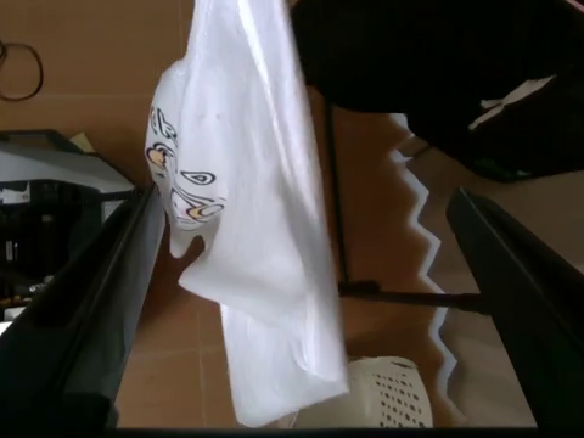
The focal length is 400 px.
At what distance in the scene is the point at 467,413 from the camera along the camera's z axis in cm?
131.7

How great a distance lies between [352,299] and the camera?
1.272 meters

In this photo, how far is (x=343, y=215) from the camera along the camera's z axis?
4.148 feet

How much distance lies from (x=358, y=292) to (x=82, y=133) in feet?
3.145

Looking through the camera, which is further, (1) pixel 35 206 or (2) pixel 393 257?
(2) pixel 393 257

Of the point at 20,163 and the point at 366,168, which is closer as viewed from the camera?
the point at 20,163

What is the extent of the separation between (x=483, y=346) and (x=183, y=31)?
1.374 m

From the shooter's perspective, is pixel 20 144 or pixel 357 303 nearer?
pixel 20 144

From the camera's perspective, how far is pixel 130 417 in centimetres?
106.3

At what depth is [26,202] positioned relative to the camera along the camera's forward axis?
2.984 ft

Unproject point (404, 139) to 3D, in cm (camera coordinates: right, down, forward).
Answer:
(38.1, -26.9, 134.5)

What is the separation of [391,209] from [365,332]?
40.7 cm

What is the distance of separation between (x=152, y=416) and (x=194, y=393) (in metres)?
0.126

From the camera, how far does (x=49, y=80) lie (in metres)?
1.134

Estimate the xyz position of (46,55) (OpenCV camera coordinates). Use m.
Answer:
(-0.734, -0.491, 1.141)

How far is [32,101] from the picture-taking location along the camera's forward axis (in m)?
1.115

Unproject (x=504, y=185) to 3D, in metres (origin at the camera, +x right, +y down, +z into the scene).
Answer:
(0.550, -0.086, 1.032)

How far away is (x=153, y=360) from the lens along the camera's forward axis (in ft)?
3.605

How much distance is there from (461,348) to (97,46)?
4.944 ft

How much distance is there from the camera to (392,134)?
52.66 inches

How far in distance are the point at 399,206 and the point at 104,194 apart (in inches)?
35.18
